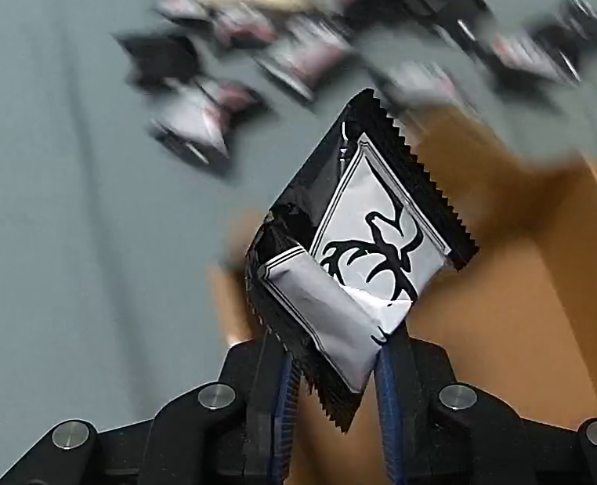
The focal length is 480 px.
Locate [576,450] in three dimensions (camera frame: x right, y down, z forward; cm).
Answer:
(4.6, 3.7, 6.7)

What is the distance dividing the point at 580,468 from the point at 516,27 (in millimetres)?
357

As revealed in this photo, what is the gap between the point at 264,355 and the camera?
9.4cm

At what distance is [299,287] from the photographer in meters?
0.09

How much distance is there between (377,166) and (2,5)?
0.52m

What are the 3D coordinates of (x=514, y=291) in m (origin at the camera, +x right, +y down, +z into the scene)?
(0.118, 0.029, 0.249)

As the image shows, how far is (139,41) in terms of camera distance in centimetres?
32.0

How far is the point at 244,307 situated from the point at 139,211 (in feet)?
0.45

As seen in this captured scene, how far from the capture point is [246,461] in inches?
2.85

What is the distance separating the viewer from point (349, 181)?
94 mm

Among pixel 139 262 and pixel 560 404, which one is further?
pixel 139 262

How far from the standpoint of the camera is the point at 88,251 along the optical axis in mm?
282

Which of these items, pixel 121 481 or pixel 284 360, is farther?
pixel 284 360

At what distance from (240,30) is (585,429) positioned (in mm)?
326

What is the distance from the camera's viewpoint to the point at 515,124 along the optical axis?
0.29m

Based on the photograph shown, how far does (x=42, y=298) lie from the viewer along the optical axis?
0.893ft

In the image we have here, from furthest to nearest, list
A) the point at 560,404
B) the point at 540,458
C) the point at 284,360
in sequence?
the point at 560,404 → the point at 284,360 → the point at 540,458
